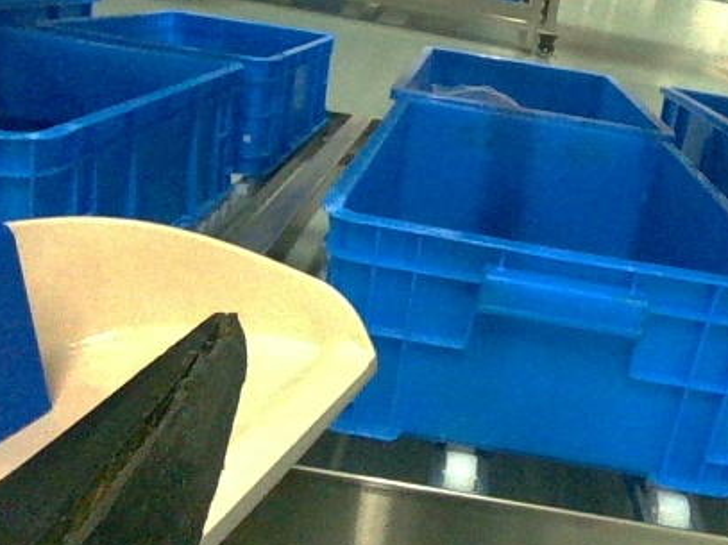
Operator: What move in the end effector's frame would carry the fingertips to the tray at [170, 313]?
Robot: 14.6 cm to the left; 15.4 cm down; 18.4 cm forward
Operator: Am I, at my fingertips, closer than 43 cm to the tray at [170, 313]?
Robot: yes
